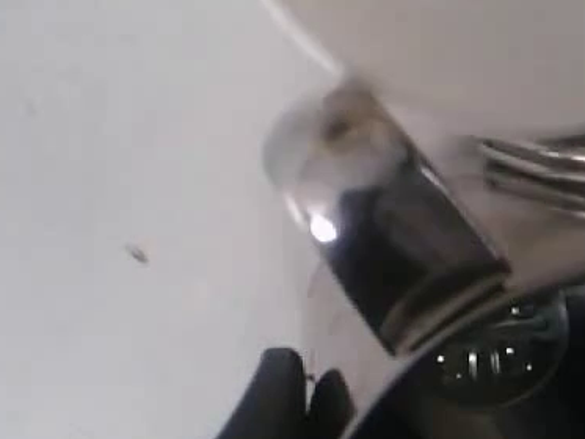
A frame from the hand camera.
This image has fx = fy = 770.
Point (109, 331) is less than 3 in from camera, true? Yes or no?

no

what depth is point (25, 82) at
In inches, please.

5.5

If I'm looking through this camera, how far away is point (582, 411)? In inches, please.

6.1

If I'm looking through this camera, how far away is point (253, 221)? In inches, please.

6.2

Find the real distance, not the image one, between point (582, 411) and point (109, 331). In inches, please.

3.7

